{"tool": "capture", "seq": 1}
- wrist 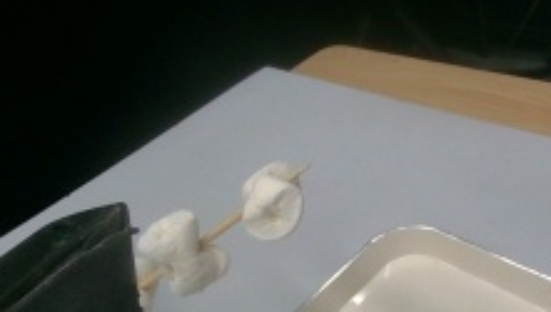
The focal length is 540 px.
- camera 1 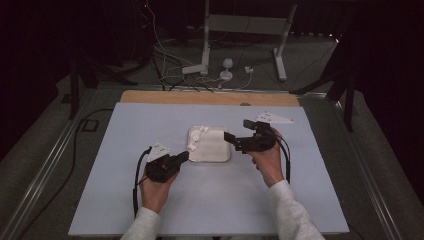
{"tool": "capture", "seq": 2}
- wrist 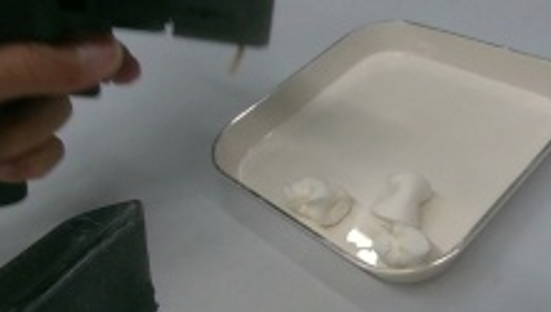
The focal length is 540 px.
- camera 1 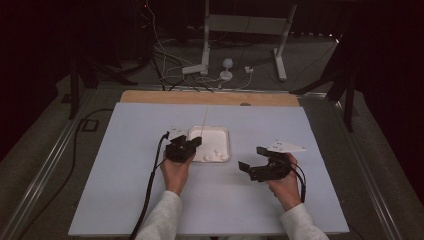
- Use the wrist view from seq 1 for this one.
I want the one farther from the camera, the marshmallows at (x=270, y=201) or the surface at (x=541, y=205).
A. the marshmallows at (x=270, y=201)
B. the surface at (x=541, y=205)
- B. the surface at (x=541, y=205)
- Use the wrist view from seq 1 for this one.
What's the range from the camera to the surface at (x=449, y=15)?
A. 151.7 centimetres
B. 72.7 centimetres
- A. 151.7 centimetres
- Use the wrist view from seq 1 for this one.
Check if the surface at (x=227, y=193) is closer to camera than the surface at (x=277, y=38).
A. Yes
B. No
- A. Yes
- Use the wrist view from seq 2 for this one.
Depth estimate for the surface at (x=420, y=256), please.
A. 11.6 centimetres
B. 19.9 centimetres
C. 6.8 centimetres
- B. 19.9 centimetres
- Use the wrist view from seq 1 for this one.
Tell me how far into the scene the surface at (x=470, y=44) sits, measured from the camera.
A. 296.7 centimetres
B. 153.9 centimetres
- B. 153.9 centimetres
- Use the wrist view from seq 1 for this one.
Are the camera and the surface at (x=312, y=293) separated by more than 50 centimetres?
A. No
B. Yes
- A. No
